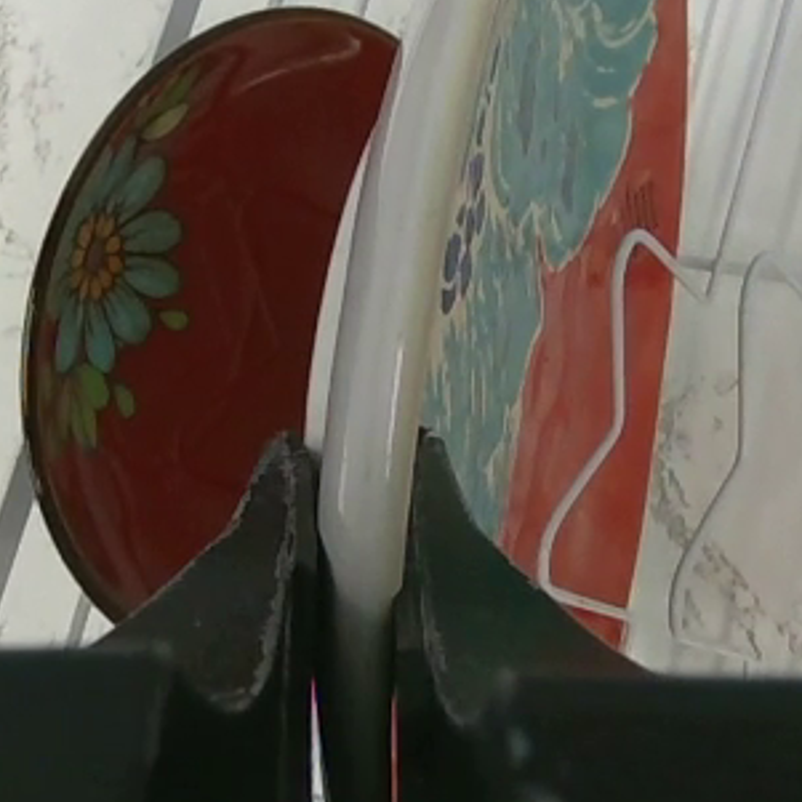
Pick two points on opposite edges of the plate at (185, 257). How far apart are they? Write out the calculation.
Actual size ≈ 12.8 cm
Edges: (102, 611), (251, 16)
Apparent size = sqrt((251 - 102)^2 + (611 - 16)^2) = 613 px
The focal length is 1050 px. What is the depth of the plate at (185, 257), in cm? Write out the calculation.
Distance = focal length * actual size / apparent size = 1050 * 12.8 / 613 = 21.9 cm
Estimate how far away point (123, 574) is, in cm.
21.6
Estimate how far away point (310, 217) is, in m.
0.25
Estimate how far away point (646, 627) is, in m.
0.29
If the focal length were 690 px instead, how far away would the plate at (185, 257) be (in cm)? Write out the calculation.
Distance = focal length * actual size / apparent size = 690 * 12.8 / 613 = 14.4 cm
